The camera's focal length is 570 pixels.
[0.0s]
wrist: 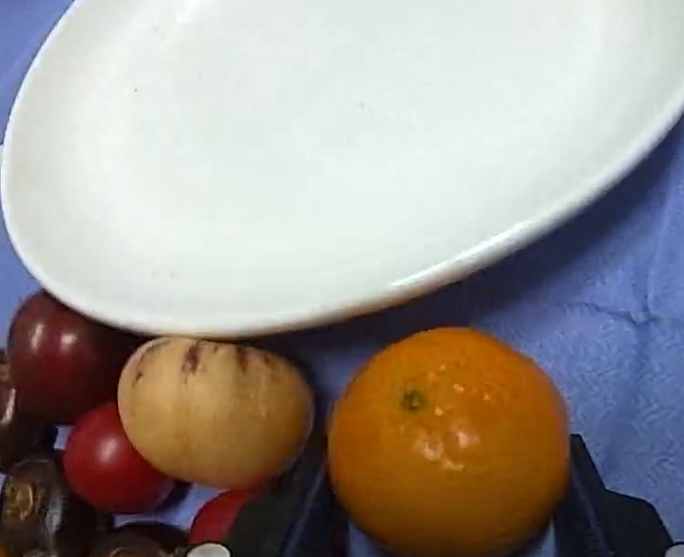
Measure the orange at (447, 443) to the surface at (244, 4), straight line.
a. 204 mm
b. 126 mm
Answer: a.
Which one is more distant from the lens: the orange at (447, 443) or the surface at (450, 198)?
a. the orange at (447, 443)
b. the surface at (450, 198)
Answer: b.
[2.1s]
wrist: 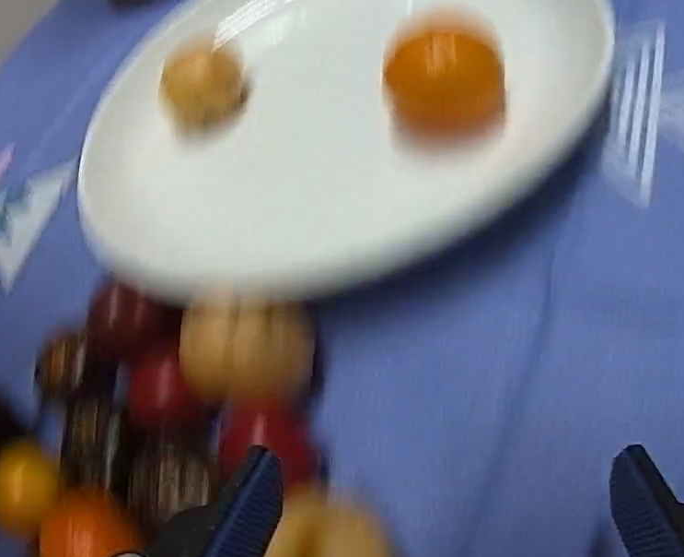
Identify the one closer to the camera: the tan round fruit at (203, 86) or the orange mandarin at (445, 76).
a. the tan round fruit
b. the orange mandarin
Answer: b.
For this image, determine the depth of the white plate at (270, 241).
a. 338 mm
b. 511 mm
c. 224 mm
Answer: c.
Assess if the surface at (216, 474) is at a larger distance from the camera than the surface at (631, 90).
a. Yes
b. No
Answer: b.
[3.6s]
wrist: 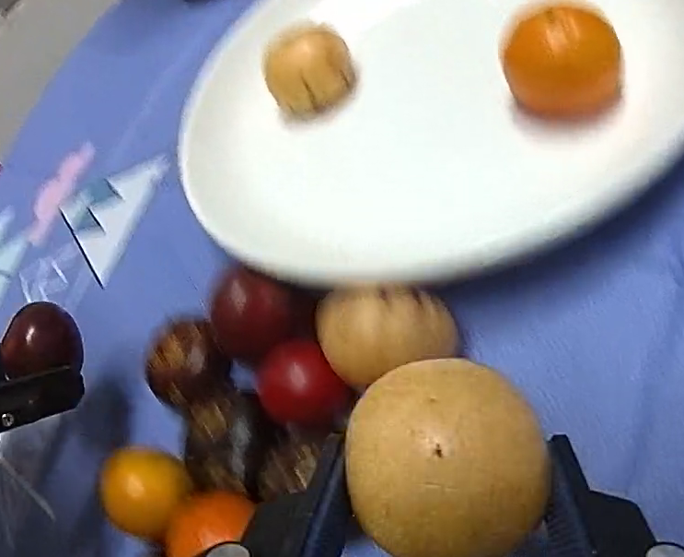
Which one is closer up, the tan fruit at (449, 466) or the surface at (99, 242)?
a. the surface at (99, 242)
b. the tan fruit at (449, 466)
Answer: b.
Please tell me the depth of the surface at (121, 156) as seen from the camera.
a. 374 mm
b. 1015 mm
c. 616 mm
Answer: a.
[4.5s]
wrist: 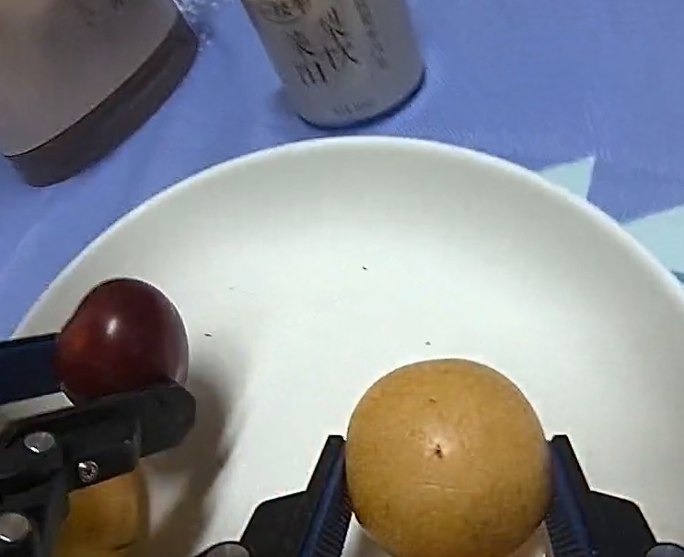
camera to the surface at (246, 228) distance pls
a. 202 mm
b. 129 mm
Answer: a.
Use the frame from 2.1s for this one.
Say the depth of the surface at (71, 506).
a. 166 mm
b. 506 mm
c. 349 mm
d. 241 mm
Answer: a.
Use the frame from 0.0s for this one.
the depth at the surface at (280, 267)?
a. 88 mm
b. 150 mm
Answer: b.
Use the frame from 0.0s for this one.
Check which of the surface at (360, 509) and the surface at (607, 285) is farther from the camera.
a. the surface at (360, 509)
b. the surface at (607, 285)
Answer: b.
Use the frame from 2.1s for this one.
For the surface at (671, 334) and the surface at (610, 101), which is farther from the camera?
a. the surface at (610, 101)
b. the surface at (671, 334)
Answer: a.
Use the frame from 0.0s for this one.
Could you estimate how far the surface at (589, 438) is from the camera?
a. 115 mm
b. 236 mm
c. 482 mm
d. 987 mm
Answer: a.
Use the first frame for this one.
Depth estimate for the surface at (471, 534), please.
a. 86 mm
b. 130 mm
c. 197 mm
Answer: a.
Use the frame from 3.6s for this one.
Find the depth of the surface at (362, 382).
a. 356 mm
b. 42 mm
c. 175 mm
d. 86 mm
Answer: c.
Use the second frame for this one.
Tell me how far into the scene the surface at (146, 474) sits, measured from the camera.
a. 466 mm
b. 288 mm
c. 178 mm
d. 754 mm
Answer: c.
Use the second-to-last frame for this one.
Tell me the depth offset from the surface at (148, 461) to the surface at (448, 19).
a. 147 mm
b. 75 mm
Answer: b.
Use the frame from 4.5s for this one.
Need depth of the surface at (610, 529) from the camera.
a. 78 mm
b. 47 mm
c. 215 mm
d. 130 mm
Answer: a.
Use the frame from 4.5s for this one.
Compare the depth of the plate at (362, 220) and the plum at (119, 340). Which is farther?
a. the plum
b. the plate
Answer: b.
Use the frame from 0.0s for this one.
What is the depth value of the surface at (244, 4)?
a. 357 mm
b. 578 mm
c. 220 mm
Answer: c.
